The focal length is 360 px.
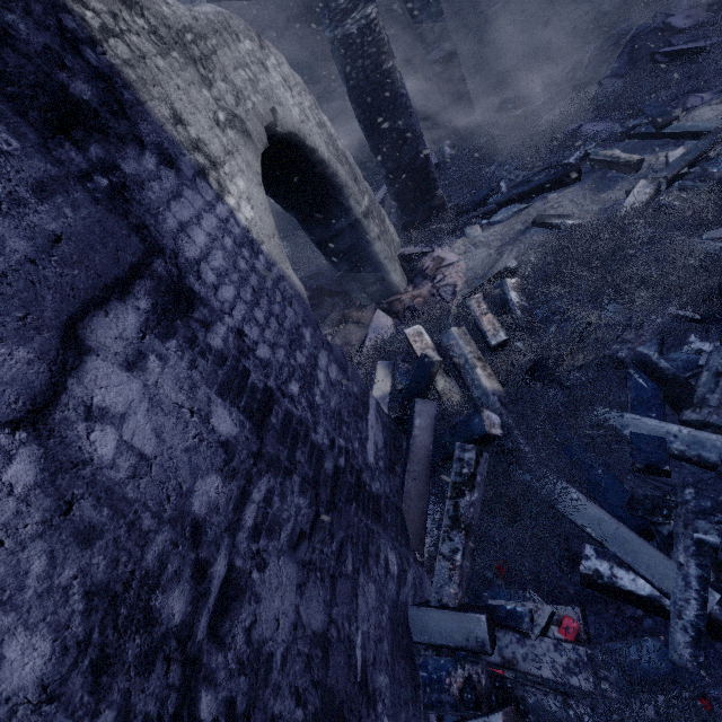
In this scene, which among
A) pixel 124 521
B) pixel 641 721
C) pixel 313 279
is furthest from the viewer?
pixel 313 279

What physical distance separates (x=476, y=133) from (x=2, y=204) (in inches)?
390

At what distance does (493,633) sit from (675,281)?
3.37 meters

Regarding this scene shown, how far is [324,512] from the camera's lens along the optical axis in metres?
2.04

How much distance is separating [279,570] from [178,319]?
119 cm

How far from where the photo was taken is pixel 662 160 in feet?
15.8

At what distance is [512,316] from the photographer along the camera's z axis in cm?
408

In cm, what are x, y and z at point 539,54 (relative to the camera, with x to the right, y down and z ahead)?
(457, -782, 922)

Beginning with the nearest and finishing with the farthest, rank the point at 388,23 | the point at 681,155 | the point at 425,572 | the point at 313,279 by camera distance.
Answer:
the point at 425,572 → the point at 681,155 → the point at 313,279 → the point at 388,23

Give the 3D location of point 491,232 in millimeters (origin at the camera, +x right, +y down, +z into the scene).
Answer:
(2116, -2080, 5863)

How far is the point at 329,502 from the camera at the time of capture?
6.95 ft

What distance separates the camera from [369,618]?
211cm

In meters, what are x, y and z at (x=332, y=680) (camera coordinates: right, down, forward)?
(-0.13, 1.47, 1.66)

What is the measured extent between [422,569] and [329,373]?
1.68 m

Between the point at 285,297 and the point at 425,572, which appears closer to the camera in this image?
the point at 285,297

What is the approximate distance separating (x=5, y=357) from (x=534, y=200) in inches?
268

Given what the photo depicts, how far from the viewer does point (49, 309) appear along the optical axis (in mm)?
1088

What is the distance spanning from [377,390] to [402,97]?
16.1ft

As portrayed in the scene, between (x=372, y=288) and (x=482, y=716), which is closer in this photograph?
(x=482, y=716)

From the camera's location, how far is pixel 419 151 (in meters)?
6.20

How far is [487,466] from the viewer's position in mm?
3127

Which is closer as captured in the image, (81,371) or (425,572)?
(81,371)

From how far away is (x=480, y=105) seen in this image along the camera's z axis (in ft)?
32.4
